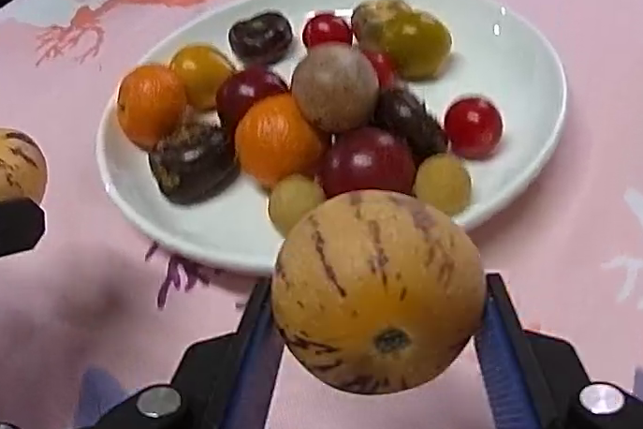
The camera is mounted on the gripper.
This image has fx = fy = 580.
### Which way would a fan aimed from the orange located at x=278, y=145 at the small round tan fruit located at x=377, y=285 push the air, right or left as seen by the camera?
right

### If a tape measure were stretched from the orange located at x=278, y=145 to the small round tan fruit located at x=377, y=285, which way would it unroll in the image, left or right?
right

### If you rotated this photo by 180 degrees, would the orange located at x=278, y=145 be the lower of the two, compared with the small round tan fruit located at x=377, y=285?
yes

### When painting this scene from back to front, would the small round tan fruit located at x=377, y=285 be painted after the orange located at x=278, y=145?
yes

